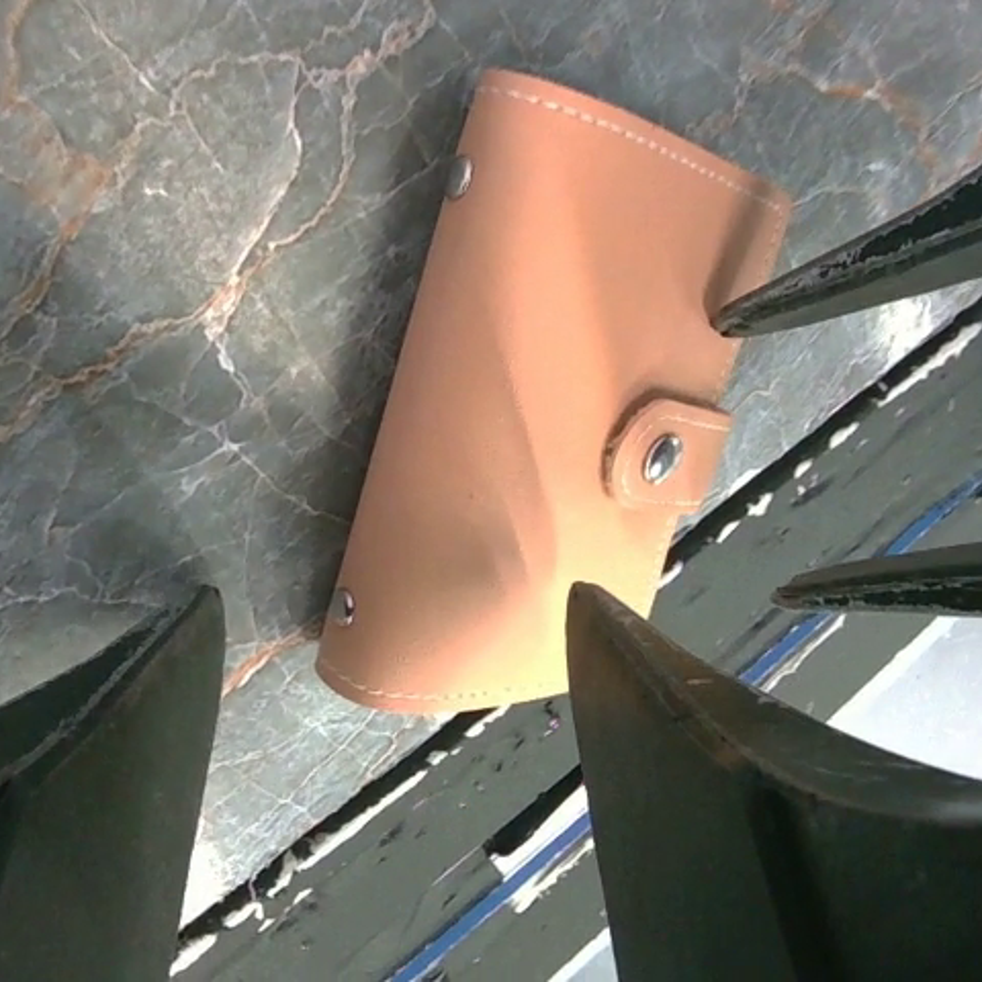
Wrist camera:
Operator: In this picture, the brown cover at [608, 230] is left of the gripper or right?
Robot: For the brown cover, it's right.
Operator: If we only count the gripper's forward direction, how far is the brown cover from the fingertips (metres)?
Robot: 0.039 m ahead.
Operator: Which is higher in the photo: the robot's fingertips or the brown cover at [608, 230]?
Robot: The brown cover at [608, 230] is higher in the photo.
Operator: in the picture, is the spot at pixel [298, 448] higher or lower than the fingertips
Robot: In the picture, the spot at pixel [298, 448] appears higher than the fingertips.
